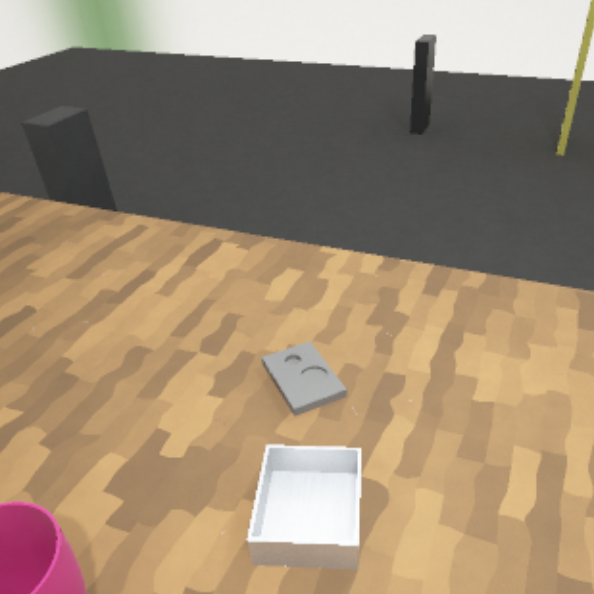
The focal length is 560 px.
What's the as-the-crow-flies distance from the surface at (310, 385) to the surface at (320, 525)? About 0.14 m.
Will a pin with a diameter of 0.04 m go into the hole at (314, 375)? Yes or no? No.
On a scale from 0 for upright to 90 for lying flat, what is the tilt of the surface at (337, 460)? About 1 deg.
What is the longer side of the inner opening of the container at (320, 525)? About 0.08 m.
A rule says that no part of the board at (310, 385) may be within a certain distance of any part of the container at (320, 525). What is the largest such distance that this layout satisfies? About 0.06 m.
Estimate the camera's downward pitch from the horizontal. About 34 deg.
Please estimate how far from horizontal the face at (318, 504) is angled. About 0 deg.
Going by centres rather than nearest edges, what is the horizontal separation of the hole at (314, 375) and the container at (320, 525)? About 0.14 m.
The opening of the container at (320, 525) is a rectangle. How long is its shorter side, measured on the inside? About 0.07 m.
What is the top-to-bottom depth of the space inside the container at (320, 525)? About 0.03 m.
